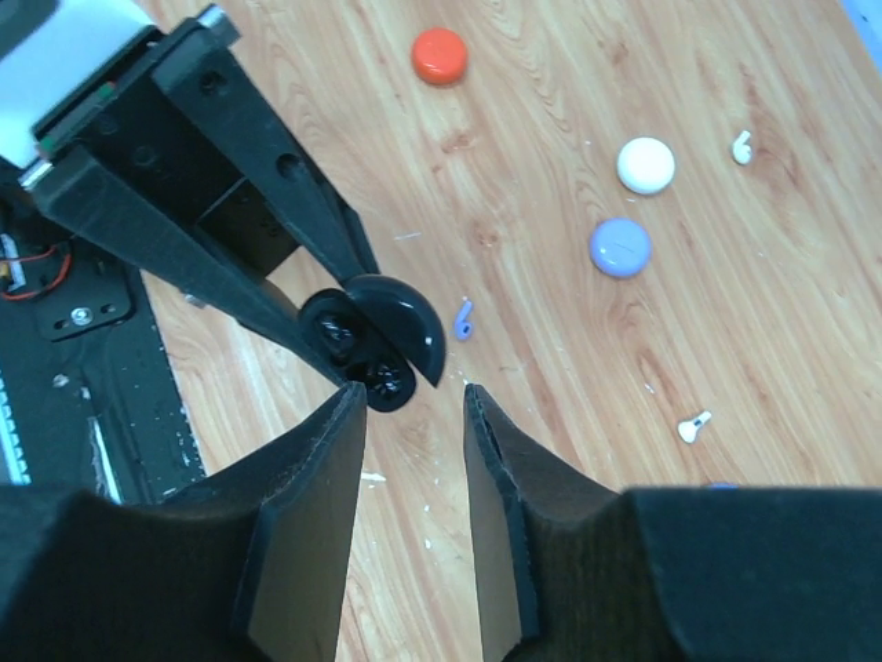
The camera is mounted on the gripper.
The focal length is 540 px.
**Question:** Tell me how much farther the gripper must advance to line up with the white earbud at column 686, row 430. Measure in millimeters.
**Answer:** 135

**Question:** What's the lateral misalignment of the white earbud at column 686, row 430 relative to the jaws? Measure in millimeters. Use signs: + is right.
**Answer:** 210

